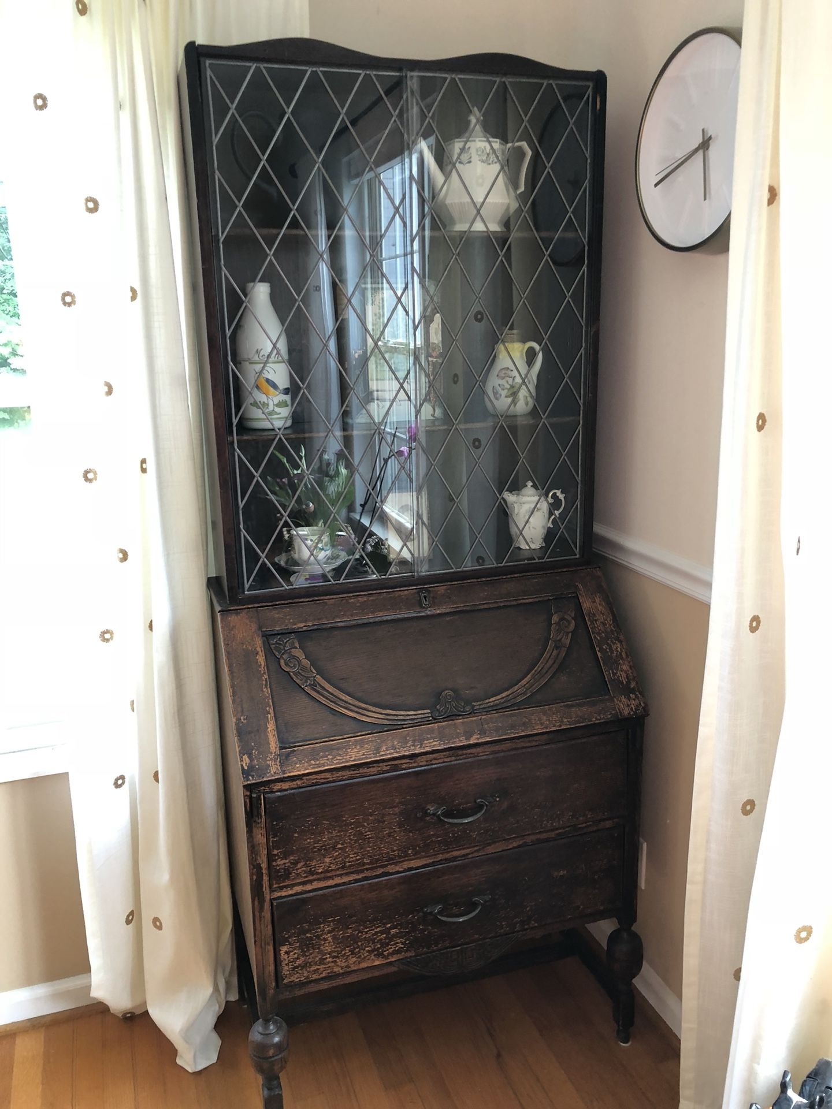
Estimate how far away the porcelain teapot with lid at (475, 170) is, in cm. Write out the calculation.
Edge pixels: (475, 108), (475, 232)
True size ≈ 22.0 cm
Apparent size = 232 - 108 = 124 px
Focal length ≈ 900 px
Distance = focal length × true size / apparent size = 900 × 22.0 / 124 = 159.7 cm
